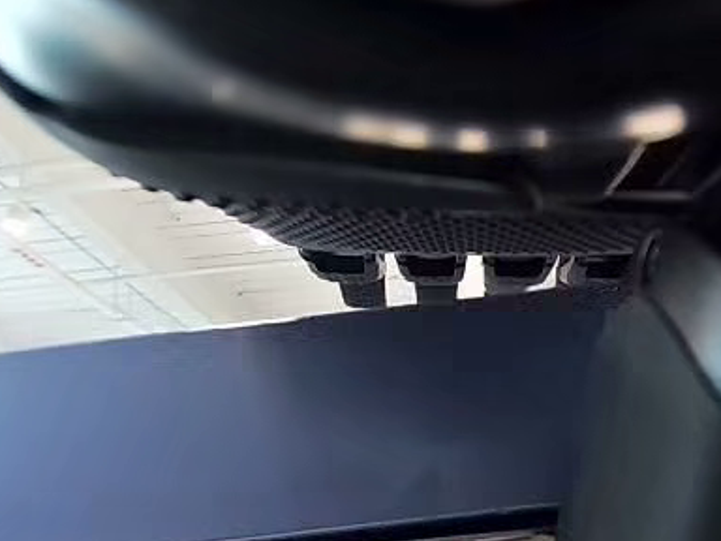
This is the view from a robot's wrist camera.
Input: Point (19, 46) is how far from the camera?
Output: 0.055 m.
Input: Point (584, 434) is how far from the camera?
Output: 0.059 m.
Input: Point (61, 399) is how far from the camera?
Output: 0.093 m.
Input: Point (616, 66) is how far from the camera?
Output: 0.047 m.
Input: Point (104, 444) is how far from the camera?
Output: 0.088 m.
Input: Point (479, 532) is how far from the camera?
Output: 0.072 m.
